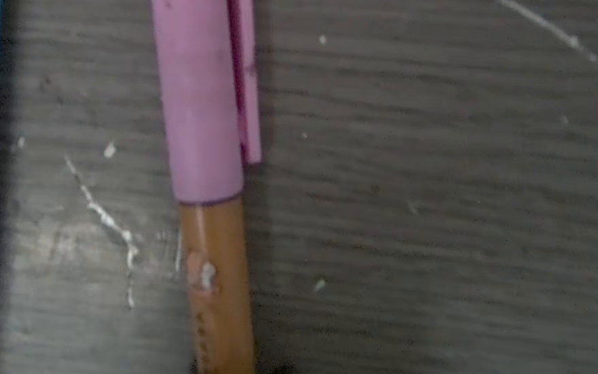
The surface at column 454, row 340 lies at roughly 3.9 inches from the camera.
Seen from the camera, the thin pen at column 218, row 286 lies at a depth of 3.3 inches.
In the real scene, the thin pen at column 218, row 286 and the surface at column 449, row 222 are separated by 1.8 inches, point to point.
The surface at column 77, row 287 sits 3.7 inches from the camera.
